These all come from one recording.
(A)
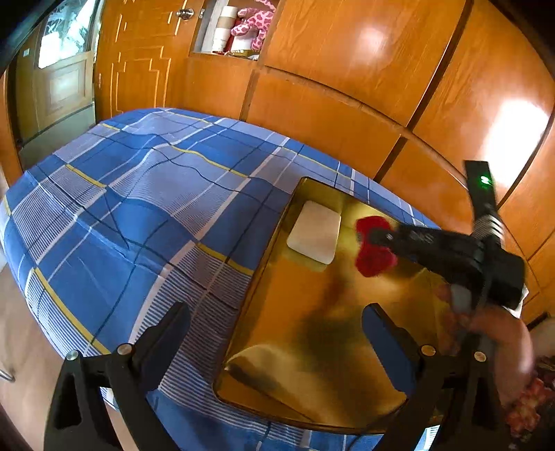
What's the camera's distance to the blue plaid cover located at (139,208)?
213 mm.
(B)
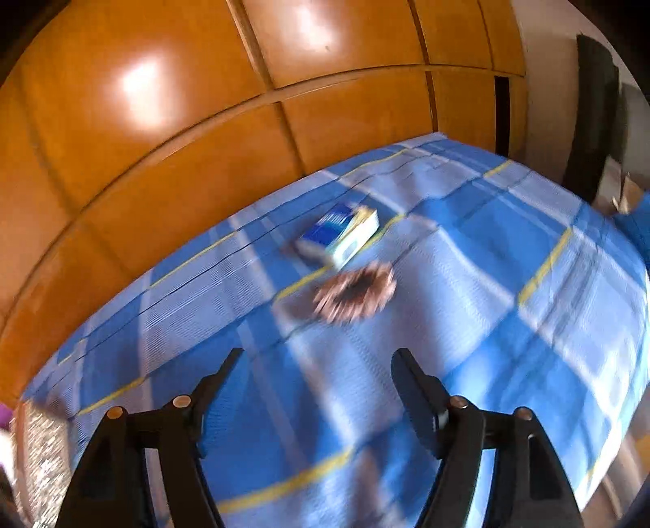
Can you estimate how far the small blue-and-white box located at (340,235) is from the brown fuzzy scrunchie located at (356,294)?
71 mm.
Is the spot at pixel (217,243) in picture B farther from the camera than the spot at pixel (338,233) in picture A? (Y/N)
Y.
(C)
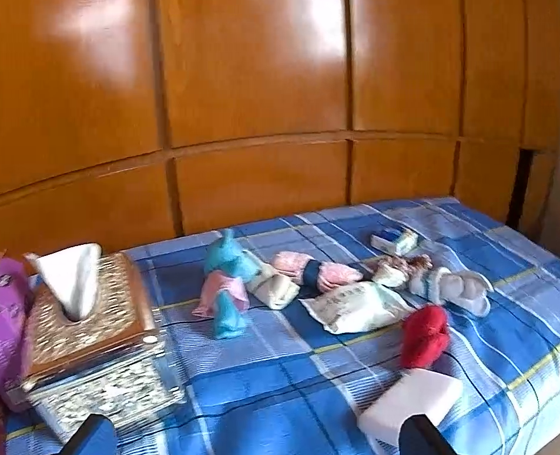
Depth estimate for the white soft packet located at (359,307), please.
398 mm.
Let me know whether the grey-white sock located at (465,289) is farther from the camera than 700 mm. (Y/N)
N.
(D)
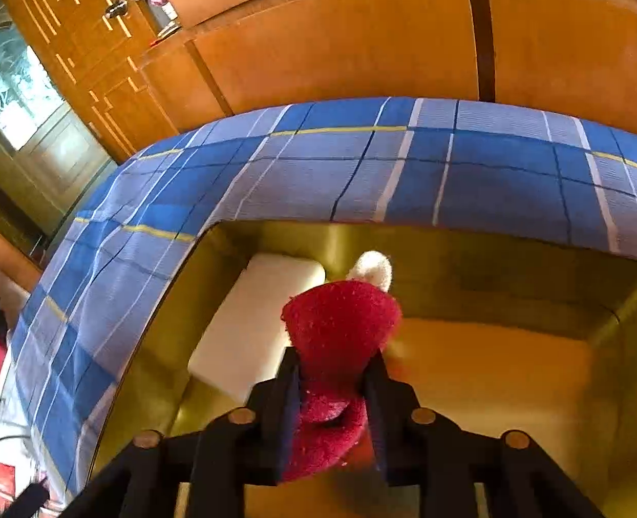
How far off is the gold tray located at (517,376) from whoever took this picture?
133 mm.
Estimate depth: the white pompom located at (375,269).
154 mm.
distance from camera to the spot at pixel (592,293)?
119 mm.
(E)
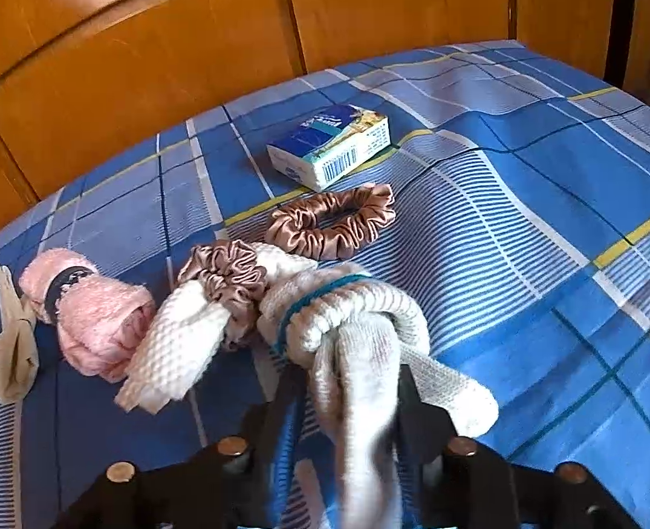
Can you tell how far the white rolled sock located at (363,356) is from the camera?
104 mm.
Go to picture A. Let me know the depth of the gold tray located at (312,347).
185 mm.
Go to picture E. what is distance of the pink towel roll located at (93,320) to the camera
157 mm.
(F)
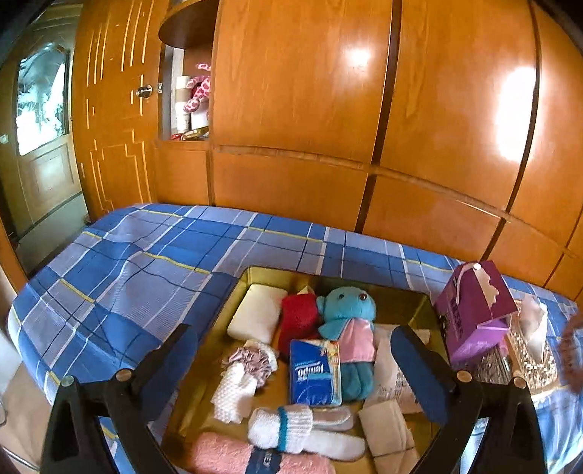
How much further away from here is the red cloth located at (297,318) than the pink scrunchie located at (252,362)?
66 mm.
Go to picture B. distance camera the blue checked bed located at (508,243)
208 mm.
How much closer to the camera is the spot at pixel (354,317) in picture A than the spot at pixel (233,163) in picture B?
143 mm.
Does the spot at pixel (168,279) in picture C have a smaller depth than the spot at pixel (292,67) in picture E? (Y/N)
N.
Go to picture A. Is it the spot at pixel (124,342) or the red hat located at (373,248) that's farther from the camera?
The red hat located at (373,248).
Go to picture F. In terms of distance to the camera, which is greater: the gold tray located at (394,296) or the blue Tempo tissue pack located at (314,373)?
The gold tray.
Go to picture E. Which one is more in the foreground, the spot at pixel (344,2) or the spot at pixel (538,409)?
The spot at pixel (538,409).
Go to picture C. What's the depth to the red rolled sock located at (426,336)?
338 mm.
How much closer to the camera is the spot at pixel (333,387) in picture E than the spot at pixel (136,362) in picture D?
64 mm.
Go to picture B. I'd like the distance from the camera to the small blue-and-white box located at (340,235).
245 mm.
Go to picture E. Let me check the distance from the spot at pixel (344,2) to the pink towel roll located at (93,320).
439 mm.
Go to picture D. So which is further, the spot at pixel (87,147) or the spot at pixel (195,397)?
The spot at pixel (87,147).
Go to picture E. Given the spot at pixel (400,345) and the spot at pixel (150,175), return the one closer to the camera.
The spot at pixel (400,345).
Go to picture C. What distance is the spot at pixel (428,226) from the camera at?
698 mm.
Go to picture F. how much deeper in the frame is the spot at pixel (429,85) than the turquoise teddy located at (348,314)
70 mm.
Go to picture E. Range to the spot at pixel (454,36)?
461 mm.
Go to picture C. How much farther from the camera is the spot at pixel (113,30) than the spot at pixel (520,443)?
224 mm.
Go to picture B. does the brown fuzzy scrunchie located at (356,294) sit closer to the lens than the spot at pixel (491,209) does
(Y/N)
Y.
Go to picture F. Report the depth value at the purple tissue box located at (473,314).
183 mm.
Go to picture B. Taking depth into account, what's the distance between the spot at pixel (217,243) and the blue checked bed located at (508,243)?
376 mm.
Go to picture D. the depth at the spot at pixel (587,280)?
116 mm.
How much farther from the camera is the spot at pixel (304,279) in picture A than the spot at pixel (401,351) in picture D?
68 mm.
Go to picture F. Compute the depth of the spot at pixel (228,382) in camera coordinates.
185 mm.
